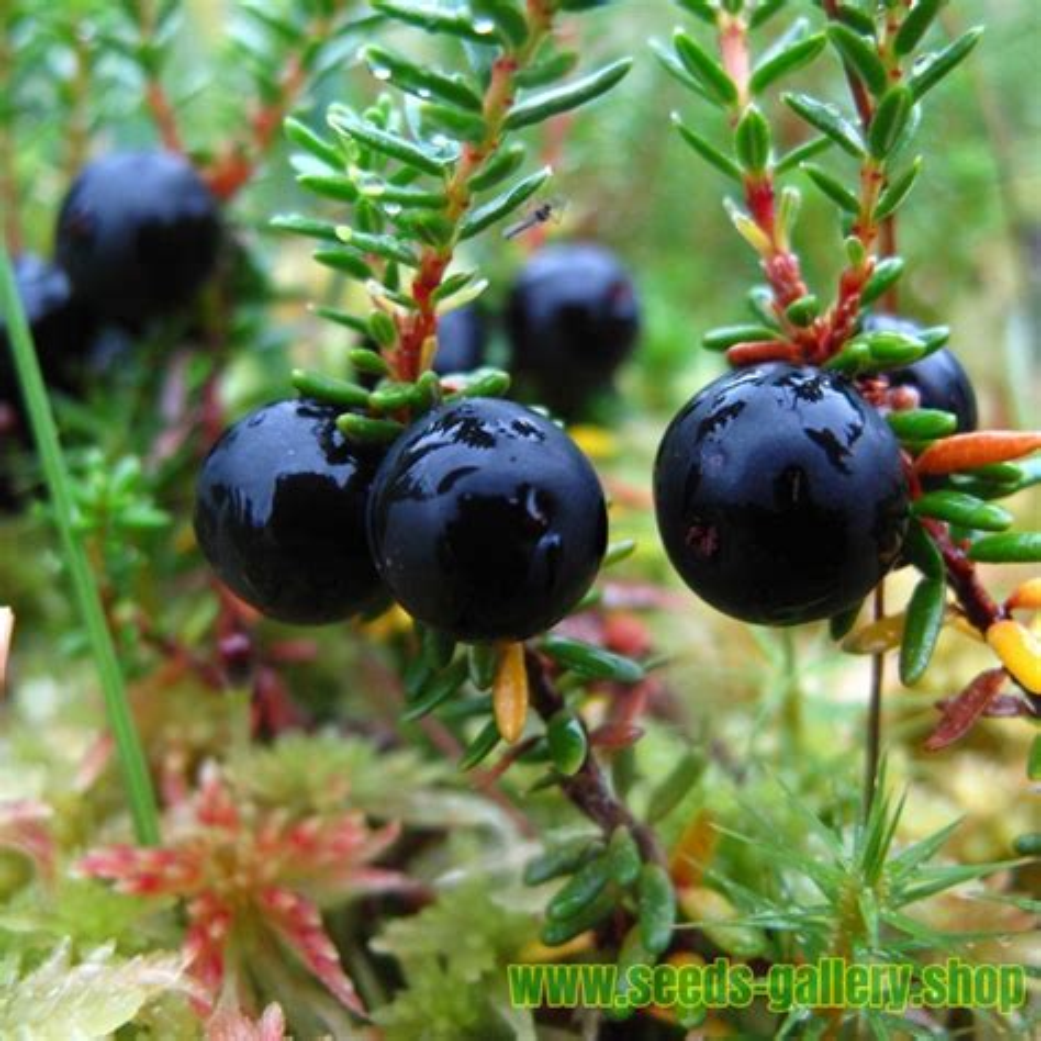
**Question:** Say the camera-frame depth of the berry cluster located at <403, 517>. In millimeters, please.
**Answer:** 62 millimeters.

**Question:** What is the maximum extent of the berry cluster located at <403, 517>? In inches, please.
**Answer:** 0.5 inches.

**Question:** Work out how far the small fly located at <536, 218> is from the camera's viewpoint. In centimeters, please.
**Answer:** 6.7 centimeters.

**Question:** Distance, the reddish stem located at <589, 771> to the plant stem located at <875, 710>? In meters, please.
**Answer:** 0.011 meters.

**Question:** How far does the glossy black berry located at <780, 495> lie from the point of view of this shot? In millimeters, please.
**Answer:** 61 millimeters.

